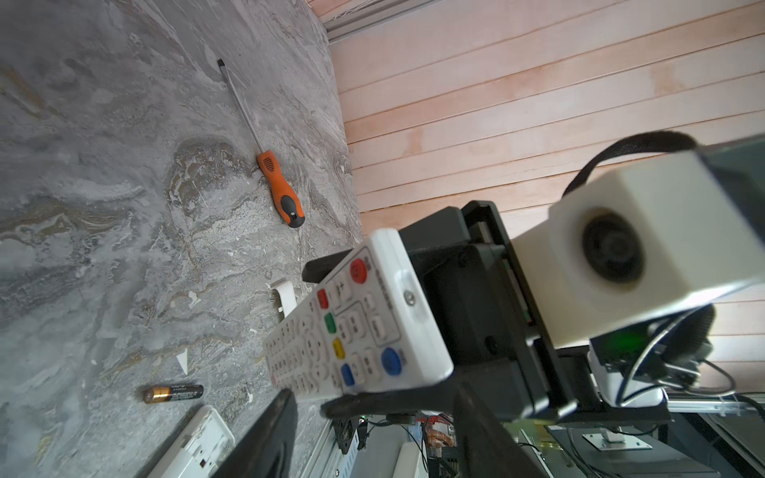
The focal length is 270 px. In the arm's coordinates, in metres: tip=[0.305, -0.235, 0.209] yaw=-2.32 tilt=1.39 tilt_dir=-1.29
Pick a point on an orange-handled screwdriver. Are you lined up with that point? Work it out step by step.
Orange-handled screwdriver: pixel (281, 194)
Spot straight below the gripper: (372, 402)
Offset right in the image ≈ 0.118 m (as if seen from straight overhead; perspective puts the point's pixel left of the landing spot)
Offset up in the image ≈ 0.238 m
Image right, in the arm's axes = (cos(yaw), sin(yaw)) = (cos(-2.32), sin(-2.32)) = (-0.681, -0.732)
Image up, in the arm's axes = (-sin(yaw), cos(yaw)) = (0.732, -0.681)
Move = offset right × image right + offset up × image up = 0.118 × (-0.681, -0.732) + 0.238 × (0.732, -0.681) = (0.094, -0.248) m
Goal = tip + move = (0.305, -0.235) + (0.094, -0.248) = (0.399, -0.483) m
Distance to move = √(0.094² + (-0.248)²) = 0.265 m
Lined up (within 0.02 m)? 0.265 ≥ 0.02, so no
